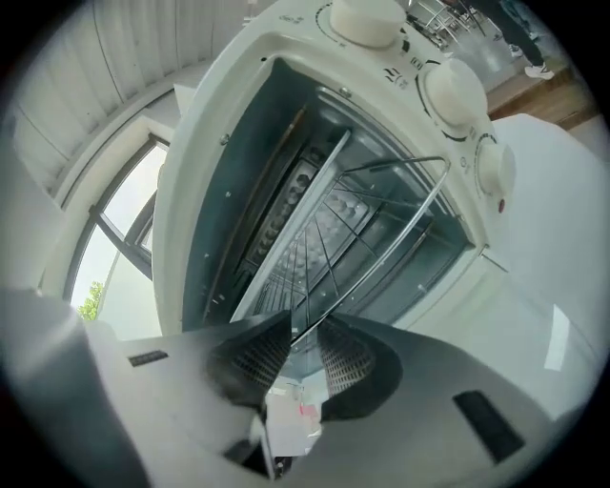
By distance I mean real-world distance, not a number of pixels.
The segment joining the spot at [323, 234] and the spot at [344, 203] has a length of 8.9 cm.
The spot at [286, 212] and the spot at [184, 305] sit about 25.3 cm from each other.
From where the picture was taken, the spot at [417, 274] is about 14.8 cm away.
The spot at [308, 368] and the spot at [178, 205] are 29.2 cm apart.
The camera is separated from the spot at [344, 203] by 31.7 cm.
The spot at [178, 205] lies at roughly 6.9 cm from the camera.
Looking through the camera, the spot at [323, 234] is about 34.4 cm away.
